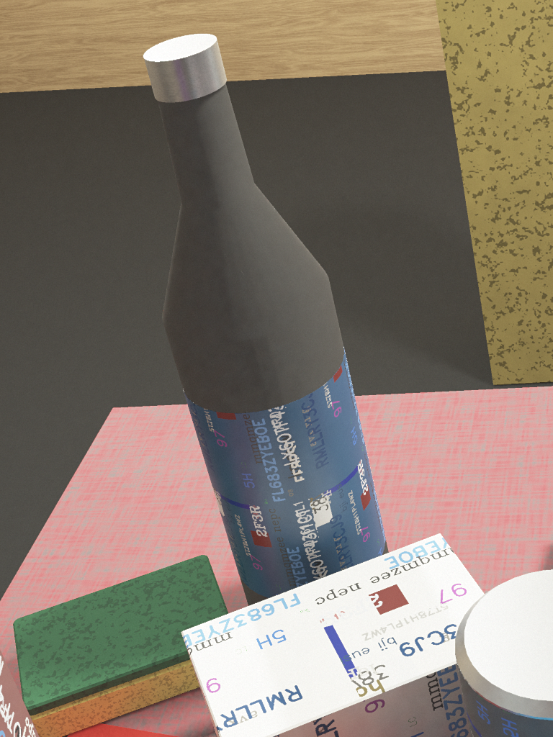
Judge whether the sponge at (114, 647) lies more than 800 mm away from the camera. Nope
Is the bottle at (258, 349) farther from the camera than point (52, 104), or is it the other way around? Point (52, 104)
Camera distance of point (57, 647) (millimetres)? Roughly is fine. 633 mm
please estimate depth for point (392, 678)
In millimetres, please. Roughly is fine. 513 mm
